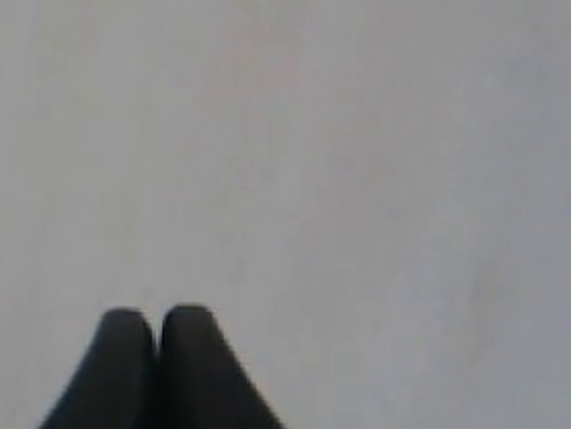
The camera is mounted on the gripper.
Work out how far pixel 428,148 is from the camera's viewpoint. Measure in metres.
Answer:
0.155 metres
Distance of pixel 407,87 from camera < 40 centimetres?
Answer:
Yes
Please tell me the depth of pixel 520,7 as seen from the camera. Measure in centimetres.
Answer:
14.9 centimetres
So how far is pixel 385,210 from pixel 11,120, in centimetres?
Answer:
5.9 centimetres
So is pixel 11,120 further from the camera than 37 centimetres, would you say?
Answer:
No
